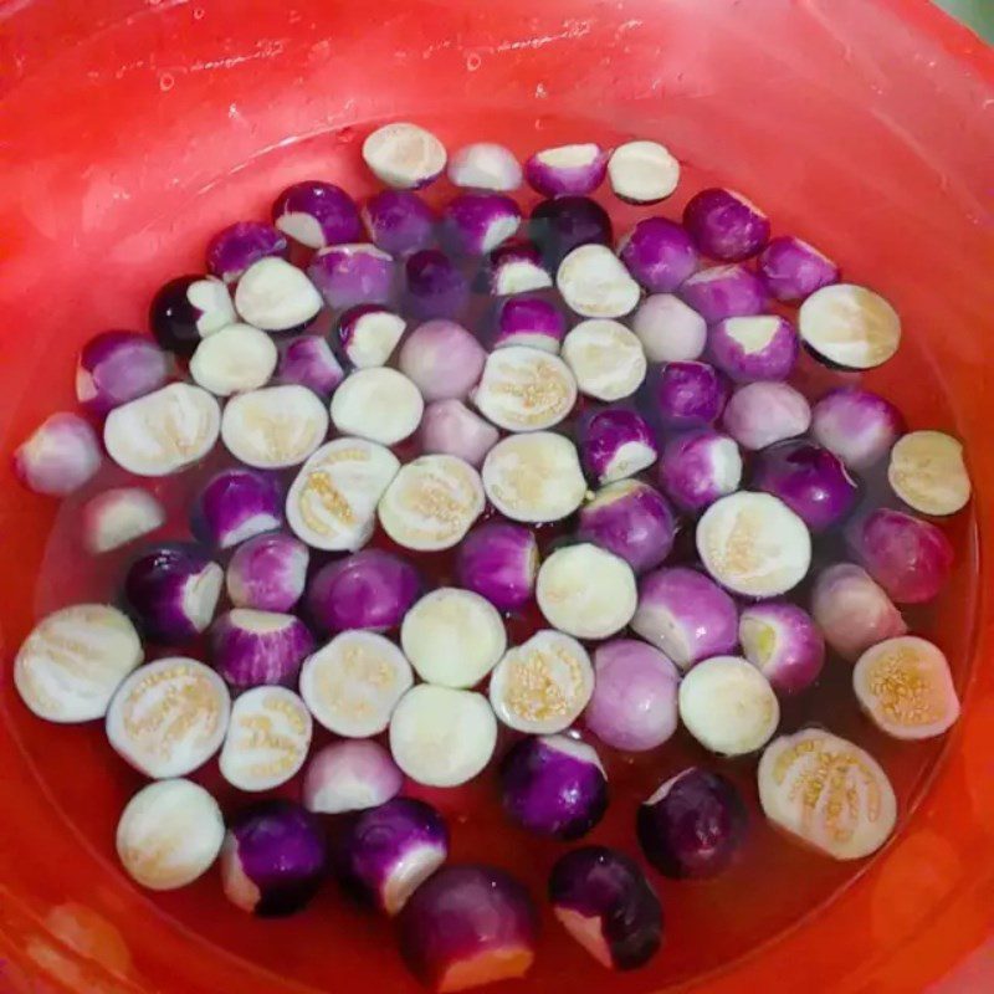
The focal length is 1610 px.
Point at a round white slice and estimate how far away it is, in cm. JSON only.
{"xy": [828, 793], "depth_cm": 54.9}
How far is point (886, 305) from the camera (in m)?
0.641
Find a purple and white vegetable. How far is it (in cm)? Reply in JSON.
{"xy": [606, 906], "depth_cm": 51.9}
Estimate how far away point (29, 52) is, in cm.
60.8
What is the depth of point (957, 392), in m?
0.636
